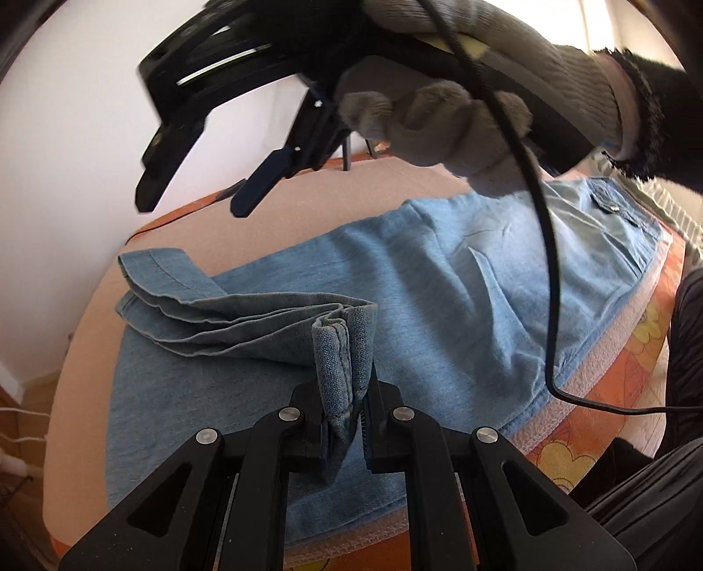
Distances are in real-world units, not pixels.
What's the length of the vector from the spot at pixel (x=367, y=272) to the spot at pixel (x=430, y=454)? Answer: My estimate is 166 millimeters.
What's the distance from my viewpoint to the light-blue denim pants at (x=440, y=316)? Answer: It's about 171 millimeters away.
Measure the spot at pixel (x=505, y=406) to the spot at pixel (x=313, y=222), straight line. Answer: That's roughly 264 millimeters.
